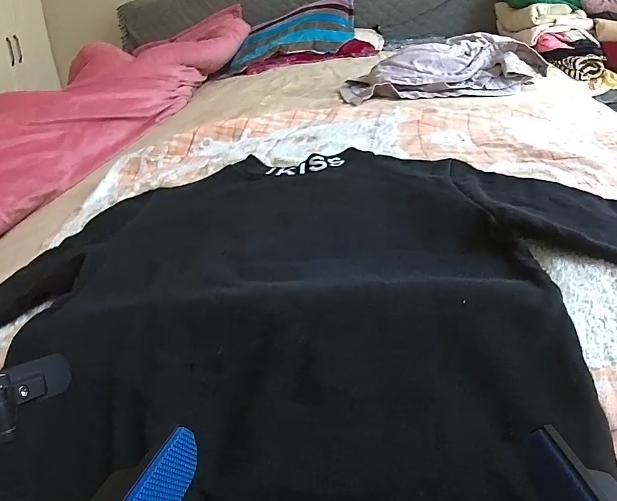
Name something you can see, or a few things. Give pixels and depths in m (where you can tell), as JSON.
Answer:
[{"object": "pink quilt", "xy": [12, 160]}, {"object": "black long-sleeved sweater", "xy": [311, 333], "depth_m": 0.234}, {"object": "crumpled lilac garment", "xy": [444, 67], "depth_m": 0.840}]

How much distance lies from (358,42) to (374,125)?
1.282 m

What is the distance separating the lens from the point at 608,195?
349 mm

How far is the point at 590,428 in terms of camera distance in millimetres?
149

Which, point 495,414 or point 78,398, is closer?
point 495,414

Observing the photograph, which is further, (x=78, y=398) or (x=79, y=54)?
(x=79, y=54)

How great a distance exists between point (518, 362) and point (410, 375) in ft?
0.196

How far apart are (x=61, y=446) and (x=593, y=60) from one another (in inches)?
74.06

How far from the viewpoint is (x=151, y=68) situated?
1.298 metres

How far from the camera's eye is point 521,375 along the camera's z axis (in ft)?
0.605

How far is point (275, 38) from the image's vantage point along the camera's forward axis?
1692 mm

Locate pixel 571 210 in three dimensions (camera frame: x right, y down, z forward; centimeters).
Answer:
(23.5, -4.5, 31.5)

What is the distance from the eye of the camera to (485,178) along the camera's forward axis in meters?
0.400

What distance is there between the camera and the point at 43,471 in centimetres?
19.8

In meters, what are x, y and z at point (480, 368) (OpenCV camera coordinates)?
(0.090, 0.061, 0.194)

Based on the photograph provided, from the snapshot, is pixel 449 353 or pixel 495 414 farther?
pixel 449 353

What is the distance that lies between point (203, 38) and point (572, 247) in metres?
1.907

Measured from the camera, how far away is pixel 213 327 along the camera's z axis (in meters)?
0.254
